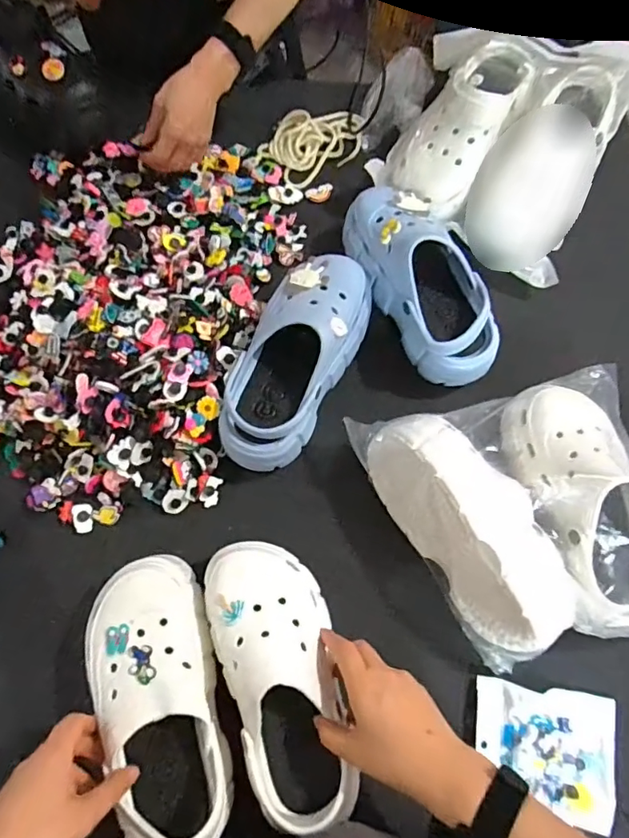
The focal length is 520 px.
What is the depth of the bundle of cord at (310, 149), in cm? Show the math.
Edge pixels: (257, 149), (360, 149)
Actual span ≈ 14.5 cm
Span in pixels = 360 - 257 = 103 px
Distance from the camera = focal length × actual span / span in pixels = 520 × 14.5 / 103 = 73.2 cm
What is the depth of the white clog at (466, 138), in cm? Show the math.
Edge pixels: (507, 42), (417, 199)
Actual span ≈ 23.1 cm
Span in pixels = √((507 - 417)² + (199 - 42)²) = 181 px
Distance from the camera = focal length × actual span / span in pixels = 520 × 23.1 / 181 = 66.4 cm
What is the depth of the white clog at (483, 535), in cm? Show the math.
Edge pixels: (397, 418), (553, 644)
Actual span ≈ 27.4 cm
Span in pixels = √((553 - 397)² + (644 - 418)²) = 275 px
Distance from the camera = focal length × actual span / span in pixels = 520 × 27.4 / 275 = 51.8 cm
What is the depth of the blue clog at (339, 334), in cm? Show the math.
Edge pixels: (350, 258), (238, 466)
Actual span ≈ 25.8 cm
Span in pixels = √((350 - 238)² + (466 - 258)²) = 236 px
Distance from the camera = focal length × actual span / span in pixels = 520 × 25.8 / 236 = 56.8 cm
